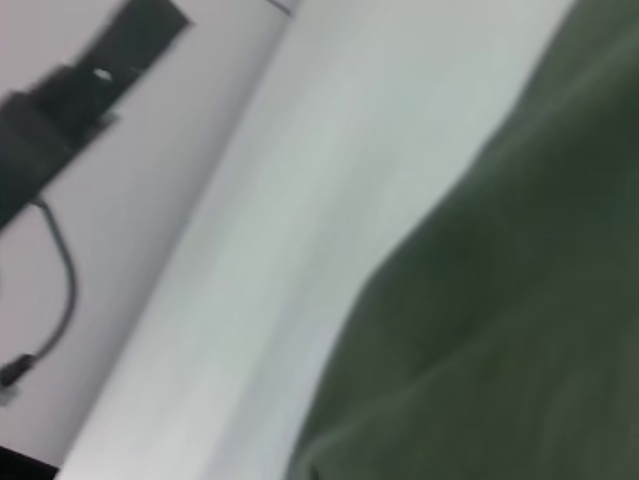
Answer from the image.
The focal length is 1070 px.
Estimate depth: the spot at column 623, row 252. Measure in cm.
32.0
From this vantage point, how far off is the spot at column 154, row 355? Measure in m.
0.765
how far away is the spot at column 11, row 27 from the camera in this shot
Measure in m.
0.841
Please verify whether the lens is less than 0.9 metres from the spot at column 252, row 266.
yes
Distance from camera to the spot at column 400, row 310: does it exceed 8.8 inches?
yes
